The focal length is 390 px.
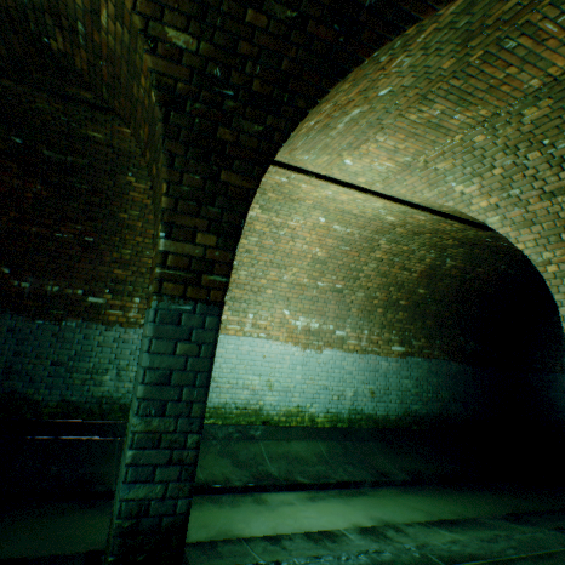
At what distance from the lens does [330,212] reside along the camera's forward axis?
725cm

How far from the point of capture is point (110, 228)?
677 centimetres

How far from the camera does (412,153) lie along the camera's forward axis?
505cm

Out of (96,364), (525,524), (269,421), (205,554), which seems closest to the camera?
(205,554)

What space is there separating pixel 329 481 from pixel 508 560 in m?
3.40

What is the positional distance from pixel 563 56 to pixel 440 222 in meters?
3.93

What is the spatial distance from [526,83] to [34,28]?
4615 millimetres

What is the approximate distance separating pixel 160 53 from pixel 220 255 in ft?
4.33

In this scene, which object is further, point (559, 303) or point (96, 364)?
point (96, 364)

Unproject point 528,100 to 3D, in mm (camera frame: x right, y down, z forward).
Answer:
(2510, -1873, 3797)

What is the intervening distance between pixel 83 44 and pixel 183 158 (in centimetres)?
161

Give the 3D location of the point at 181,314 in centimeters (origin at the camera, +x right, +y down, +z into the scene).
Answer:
(-66, 20, 257)

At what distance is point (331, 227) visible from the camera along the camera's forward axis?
762cm

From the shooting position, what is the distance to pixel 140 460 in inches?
94.3

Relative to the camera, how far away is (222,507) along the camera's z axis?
18.0 ft

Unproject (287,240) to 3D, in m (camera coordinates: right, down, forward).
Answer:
(0.11, -0.86, 7.71)

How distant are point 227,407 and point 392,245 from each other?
4.71 metres

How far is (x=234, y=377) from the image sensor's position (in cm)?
774

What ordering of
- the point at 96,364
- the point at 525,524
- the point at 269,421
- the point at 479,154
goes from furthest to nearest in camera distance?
the point at 269,421
the point at 96,364
the point at 525,524
the point at 479,154

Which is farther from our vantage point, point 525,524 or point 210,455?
point 210,455

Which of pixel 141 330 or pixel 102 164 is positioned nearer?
pixel 102 164

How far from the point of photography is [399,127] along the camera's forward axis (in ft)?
14.9

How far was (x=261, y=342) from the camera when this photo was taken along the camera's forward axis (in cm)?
802
